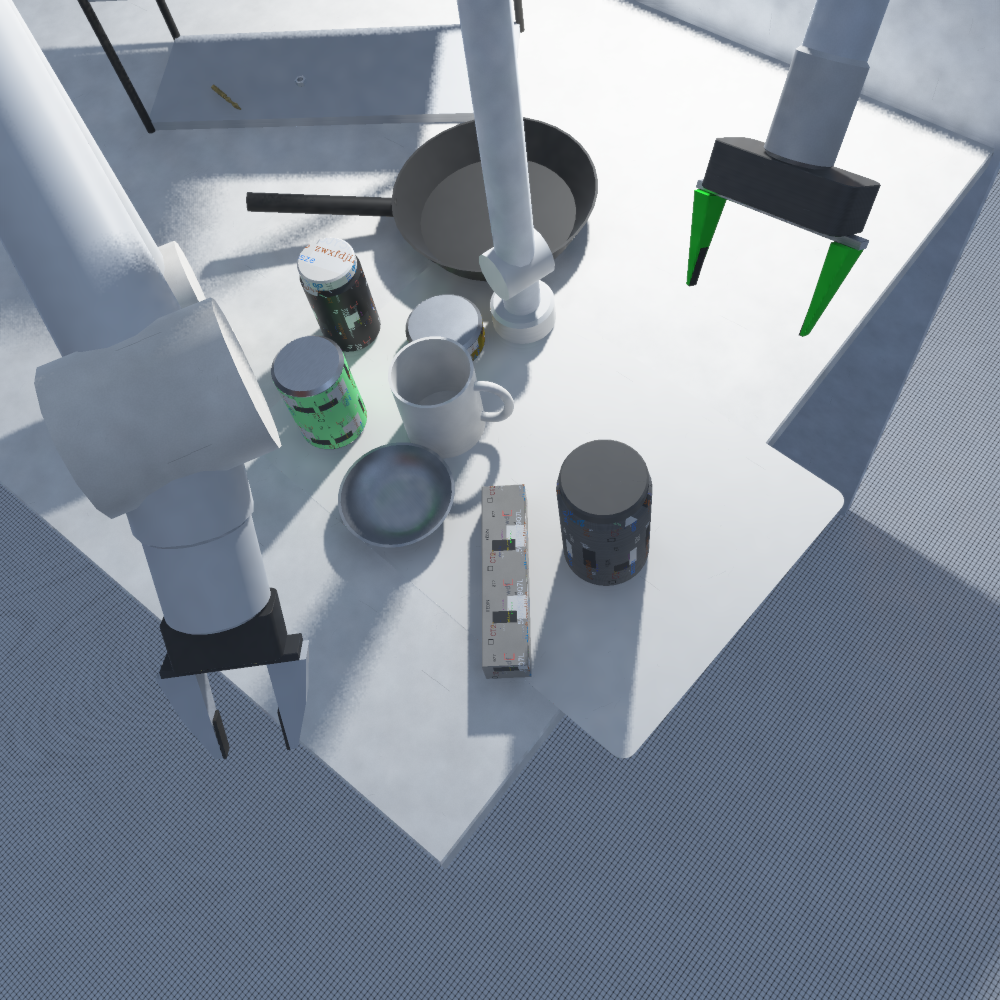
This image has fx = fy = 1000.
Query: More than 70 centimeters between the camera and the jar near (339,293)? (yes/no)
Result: yes
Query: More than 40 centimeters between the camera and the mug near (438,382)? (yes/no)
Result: yes
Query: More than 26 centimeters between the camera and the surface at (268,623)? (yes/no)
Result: yes
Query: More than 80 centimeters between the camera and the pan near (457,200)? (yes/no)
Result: yes
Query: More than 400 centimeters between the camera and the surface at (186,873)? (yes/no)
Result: no
